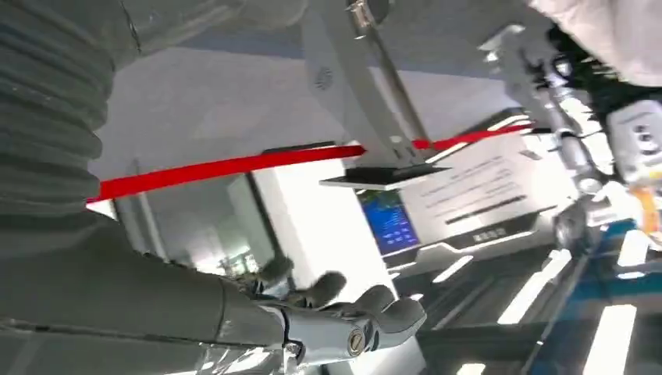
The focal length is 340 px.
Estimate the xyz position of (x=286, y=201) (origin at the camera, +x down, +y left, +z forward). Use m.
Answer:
(0.123, 0.473, 3.530)

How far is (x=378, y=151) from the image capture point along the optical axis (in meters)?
1.269

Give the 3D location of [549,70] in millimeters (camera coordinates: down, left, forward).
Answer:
(-651, -1186, 1823)

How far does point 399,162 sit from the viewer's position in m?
1.231

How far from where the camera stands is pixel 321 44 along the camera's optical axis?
1358mm

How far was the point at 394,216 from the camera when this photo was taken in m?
8.829

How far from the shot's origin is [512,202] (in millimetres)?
7784

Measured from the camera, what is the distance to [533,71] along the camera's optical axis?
178.2 cm

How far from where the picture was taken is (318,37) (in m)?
1.366

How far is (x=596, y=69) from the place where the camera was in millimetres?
1522

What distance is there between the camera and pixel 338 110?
1346mm

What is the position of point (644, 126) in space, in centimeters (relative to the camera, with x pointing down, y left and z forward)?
(-27.2, -133.2, 142.5)
